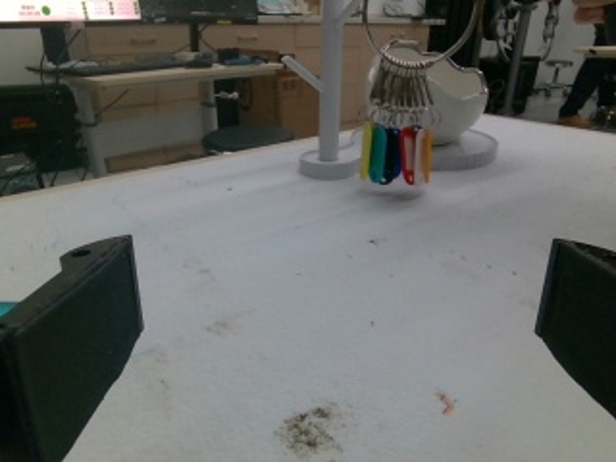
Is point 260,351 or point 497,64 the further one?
point 497,64

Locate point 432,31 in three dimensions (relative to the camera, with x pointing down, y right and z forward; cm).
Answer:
(-125.4, 77.8, 263.9)

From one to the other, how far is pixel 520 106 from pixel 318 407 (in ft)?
11.181

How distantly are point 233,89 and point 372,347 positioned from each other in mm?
2233

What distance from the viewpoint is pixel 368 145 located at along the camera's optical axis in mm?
363

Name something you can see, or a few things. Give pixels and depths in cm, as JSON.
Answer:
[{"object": "tags", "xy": [393, 153], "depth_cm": 36.0}, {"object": "stand", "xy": [332, 79], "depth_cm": 39.3}]

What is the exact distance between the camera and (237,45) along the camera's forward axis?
210.0 centimetres

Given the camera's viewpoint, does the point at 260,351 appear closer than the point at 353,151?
Yes

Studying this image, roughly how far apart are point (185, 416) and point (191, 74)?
1674 mm

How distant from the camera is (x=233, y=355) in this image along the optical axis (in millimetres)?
193

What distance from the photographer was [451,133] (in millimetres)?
446

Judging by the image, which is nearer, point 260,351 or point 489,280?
point 260,351

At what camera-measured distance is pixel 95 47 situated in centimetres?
172.6

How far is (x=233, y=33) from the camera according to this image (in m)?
2.069

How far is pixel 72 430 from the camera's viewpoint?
6.5 cm

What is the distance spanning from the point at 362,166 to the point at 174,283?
20.0cm

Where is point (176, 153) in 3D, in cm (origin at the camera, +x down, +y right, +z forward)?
(-40.1, -68.0, 213.0)

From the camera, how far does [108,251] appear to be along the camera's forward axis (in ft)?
0.267
